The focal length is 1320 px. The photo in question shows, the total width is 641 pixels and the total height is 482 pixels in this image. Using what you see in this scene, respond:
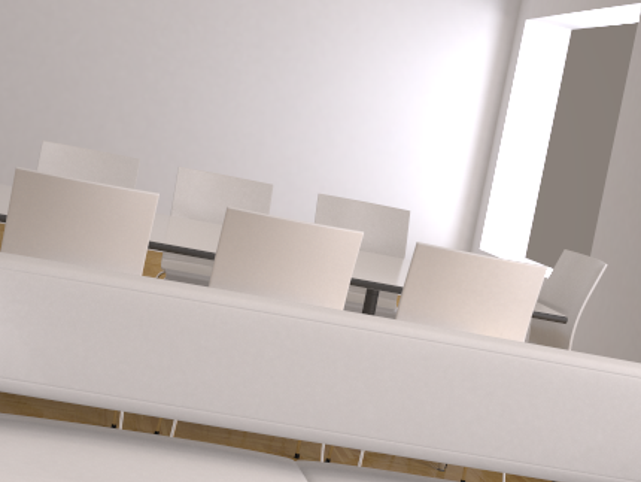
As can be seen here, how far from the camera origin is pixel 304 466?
290 centimetres

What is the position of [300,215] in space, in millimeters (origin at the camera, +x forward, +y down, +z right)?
(10966, -213, -168)

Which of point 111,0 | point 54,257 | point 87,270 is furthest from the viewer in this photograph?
point 111,0

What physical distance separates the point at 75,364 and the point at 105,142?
8103 millimetres

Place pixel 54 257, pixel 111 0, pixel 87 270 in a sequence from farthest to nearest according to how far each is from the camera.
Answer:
pixel 111 0 > pixel 54 257 > pixel 87 270

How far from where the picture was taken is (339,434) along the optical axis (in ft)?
9.14

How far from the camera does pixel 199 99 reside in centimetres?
1070

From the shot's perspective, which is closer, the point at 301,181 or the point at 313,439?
the point at 313,439

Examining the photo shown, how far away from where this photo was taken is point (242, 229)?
4402 millimetres

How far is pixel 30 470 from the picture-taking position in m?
2.43

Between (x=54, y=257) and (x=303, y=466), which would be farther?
(x=54, y=257)

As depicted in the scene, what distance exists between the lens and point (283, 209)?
35.9 feet

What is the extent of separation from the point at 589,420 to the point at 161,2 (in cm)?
822

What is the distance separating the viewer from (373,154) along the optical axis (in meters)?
11.0

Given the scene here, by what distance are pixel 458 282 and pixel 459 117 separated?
6.69 meters

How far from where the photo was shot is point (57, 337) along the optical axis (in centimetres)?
267

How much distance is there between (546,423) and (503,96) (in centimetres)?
846

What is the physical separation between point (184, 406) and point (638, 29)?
654cm

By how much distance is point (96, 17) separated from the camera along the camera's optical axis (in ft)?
34.4

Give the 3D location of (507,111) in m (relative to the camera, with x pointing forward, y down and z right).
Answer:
(10.93, -1.07, 1.55)

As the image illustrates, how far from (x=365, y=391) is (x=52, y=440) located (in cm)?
65

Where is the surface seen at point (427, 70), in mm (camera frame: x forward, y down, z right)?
(11006, -1421, 890)

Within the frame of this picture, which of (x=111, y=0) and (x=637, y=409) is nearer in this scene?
(x=637, y=409)
